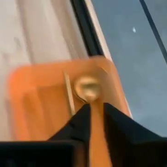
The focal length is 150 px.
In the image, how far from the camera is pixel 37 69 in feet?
0.63

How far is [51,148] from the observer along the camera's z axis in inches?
1.35

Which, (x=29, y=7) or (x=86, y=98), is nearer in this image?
(x=86, y=98)

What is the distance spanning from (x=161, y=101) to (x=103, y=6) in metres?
1.06

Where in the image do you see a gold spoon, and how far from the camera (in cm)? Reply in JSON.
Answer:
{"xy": [86, 88], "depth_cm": 21.3}

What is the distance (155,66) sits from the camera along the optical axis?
1.48 meters

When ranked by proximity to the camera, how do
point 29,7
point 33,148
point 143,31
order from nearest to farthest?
point 33,148 < point 29,7 < point 143,31

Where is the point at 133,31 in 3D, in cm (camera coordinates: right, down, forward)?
(50.2, -52.0, 151.1)

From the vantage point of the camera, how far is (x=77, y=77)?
20.9 centimetres

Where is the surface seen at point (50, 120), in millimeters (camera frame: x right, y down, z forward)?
(-46, 51, 207)

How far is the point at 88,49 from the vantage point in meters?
0.25

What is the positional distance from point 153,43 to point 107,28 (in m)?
0.52

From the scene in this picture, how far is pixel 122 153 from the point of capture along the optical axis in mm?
66

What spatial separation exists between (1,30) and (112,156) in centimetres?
22.8

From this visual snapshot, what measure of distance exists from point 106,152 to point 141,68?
133.1 cm

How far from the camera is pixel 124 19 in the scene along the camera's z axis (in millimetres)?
1514

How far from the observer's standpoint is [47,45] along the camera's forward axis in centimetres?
23.8

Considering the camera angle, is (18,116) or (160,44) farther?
(160,44)
